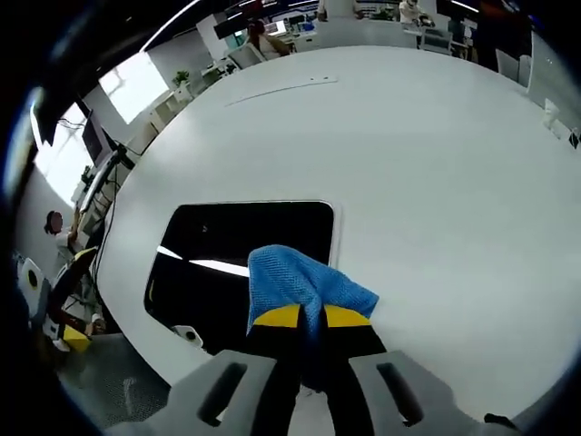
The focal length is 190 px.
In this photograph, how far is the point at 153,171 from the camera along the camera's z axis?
37.9 cm

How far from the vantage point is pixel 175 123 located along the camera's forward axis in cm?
58.3

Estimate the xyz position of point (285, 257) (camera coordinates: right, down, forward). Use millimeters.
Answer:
(-9, 24, 120)

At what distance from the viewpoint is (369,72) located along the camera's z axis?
35.8 cm

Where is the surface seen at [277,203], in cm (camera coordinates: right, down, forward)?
(-2.2, -1.6, 18.7)

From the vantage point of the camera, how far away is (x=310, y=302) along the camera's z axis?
105 mm

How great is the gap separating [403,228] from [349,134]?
0.144m

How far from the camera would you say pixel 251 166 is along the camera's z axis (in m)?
0.241

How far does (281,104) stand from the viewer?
33.2 centimetres

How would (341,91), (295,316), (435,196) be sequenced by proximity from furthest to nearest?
(341,91) → (435,196) → (295,316)

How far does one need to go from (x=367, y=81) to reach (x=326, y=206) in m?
0.359

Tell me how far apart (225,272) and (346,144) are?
0.639 feet

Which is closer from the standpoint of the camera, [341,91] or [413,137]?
[413,137]

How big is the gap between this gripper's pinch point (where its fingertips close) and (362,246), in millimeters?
55

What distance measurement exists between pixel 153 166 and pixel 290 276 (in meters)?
0.522

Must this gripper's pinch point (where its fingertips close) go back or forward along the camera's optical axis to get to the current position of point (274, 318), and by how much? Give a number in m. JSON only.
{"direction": "back", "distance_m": 0.037}

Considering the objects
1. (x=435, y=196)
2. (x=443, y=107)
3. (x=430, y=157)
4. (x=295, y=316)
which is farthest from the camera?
(x=443, y=107)

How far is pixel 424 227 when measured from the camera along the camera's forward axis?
0.455 feet

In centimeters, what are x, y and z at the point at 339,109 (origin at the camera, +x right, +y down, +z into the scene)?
(6.4, -18.0, 26.9)

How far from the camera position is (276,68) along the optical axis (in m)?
0.574

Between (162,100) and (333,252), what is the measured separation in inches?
198.91

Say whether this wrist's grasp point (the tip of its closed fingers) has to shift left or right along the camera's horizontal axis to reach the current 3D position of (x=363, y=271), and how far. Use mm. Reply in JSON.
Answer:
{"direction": "right", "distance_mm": 37}

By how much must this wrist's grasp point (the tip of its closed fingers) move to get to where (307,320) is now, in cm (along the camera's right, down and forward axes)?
(-0.7, 0.2, -2.9)

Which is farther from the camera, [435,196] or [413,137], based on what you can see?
[413,137]

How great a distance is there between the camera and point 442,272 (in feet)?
0.382

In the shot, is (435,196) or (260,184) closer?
(435,196)

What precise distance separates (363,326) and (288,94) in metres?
0.443
